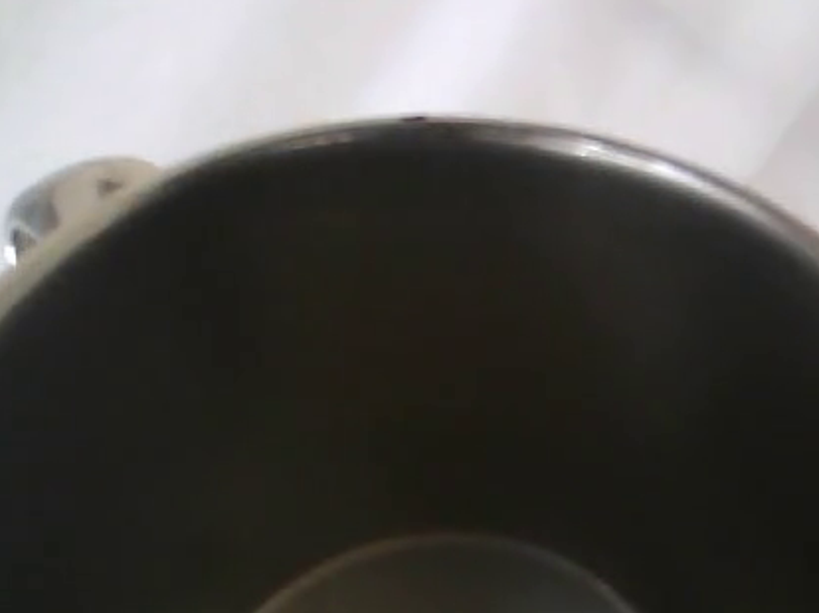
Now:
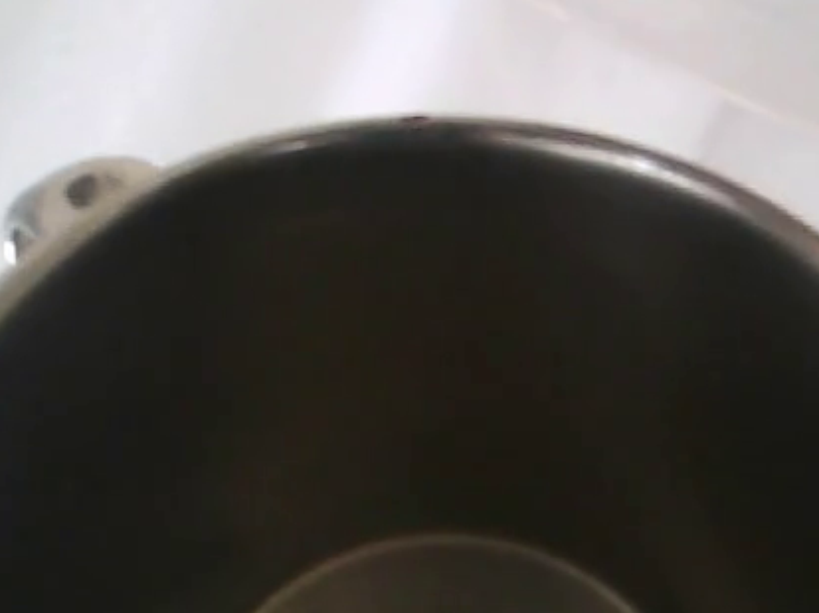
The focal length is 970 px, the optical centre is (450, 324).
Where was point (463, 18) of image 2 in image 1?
[516, 20]
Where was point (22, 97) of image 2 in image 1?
[58, 26]
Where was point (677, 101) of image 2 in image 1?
[719, 138]
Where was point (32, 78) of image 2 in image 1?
[72, 8]
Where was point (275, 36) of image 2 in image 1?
[324, 7]
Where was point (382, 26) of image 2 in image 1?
[433, 15]
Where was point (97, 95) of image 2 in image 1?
[135, 37]
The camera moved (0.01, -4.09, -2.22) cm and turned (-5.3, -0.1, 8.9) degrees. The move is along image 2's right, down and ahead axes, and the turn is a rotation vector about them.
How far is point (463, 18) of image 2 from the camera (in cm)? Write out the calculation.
In image 1: (516, 20)
Lens distortion: small
Without the rotation = (516, 20) rotated by (5.3, 0.1, -8.9) degrees = (463, -88)
Disparity in y = -88 - 18 = -106 px
Pixels from centre = -88 - 324 = -412 px
Depth = (focal length * move down - pixels from centre * move ahead) / disparity = (970 * (-4.09) - (-412) * (-2.22)) / (-106) = (-3967.3 - 914.64) / (-106) = -4881.94 / (-106) = 46.1 cm
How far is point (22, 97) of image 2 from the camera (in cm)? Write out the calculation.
In image 1: (58, 26)
Lens distortion: small
Without the rotation = (58, 26) rotated by (5.3, 0.1, -8.9) degrees = (-2, -8)
Disparity in y = -8 - 97 = -105 px
Pixels from centre = -8 - 324 = -332 px
Depth = (focal length * move down - pixels from centre * move ahead) / disparity = (970 * (-4.09) - (-332) * (-2.22)) / (-105) = (-3967.3 - 737.04) / (-105) = -4704.34 / (-105) = 44.8 cm
